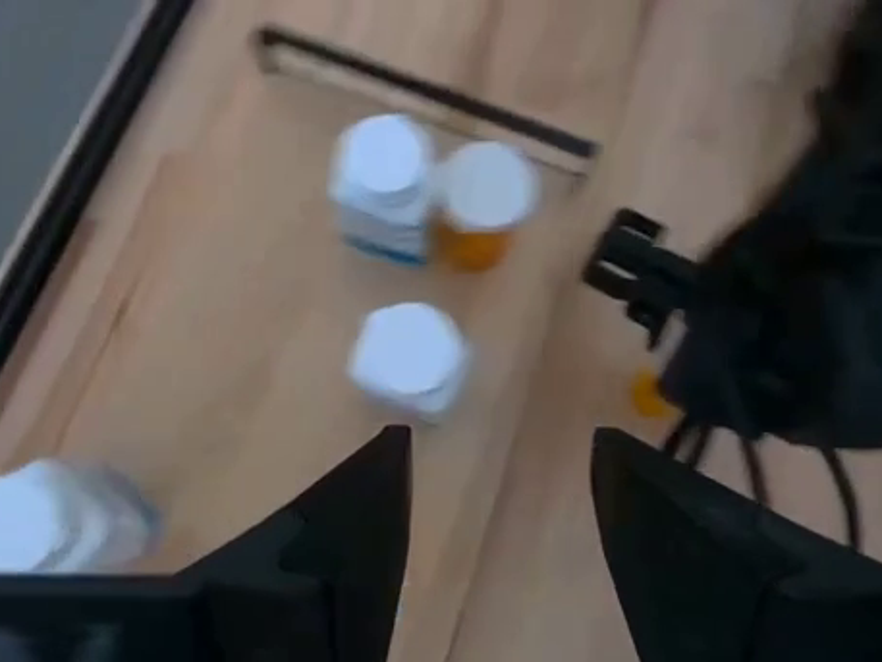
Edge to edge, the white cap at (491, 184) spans 0.045m.
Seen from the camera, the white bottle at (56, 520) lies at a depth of 0.235m.
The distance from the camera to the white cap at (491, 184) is 0.293m.
